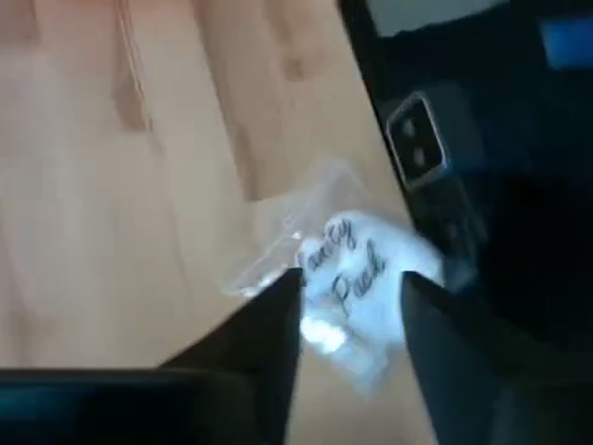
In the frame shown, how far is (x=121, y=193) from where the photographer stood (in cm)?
24.2

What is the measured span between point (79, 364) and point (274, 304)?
0.600 ft

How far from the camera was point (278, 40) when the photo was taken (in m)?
0.28

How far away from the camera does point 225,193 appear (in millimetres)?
249

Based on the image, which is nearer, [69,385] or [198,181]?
[69,385]

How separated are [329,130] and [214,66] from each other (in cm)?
8.8

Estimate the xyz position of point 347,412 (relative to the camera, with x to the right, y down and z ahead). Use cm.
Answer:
(3.0, 10.9, 22.8)

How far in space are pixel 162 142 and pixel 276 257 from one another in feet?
0.33

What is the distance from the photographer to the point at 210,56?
0.27m

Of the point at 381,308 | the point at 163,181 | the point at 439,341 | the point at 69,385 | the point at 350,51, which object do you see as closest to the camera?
the point at 69,385

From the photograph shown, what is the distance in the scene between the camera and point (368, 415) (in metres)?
0.23

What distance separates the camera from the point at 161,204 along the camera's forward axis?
243mm

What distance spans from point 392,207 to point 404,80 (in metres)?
0.10

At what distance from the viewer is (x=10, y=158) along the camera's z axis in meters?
0.24

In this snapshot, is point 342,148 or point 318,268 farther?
point 342,148

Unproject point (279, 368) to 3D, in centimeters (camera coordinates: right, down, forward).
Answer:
(-0.3, 2.8, 7.5)

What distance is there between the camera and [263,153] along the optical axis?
10.22 inches
